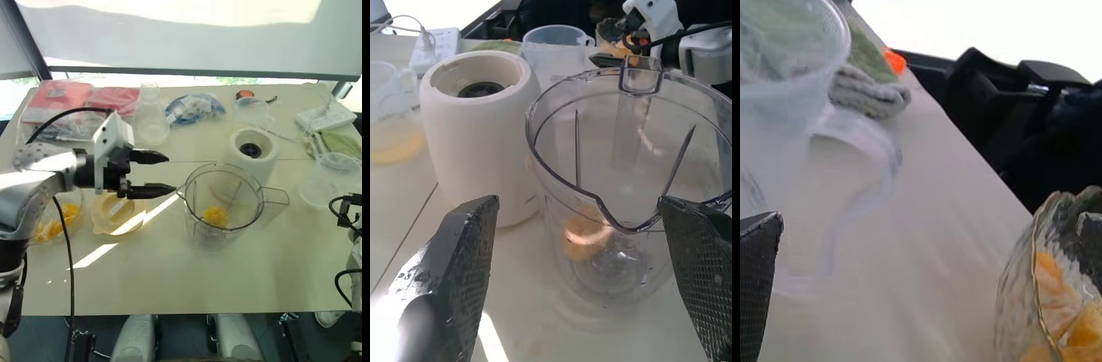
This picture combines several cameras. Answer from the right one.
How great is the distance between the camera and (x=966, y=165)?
33.9cm

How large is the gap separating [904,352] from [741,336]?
12.9cm

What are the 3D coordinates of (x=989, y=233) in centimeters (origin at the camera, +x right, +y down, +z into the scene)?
(4.3, 3.4, 28.7)

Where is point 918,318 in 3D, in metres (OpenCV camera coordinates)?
(-0.001, 0.064, 0.203)

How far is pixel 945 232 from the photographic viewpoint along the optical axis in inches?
10.28

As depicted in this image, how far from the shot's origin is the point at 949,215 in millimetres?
277

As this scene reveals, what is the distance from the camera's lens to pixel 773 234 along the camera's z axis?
0.090 metres

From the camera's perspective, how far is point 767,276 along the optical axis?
0.269 feet

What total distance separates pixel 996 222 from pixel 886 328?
0.440 feet

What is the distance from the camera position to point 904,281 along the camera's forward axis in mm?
214

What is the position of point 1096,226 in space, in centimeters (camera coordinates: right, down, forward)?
(3.7, 1.0, 9.9)

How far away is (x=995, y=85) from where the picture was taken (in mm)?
869

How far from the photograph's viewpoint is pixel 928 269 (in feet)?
0.752

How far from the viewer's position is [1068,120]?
875mm
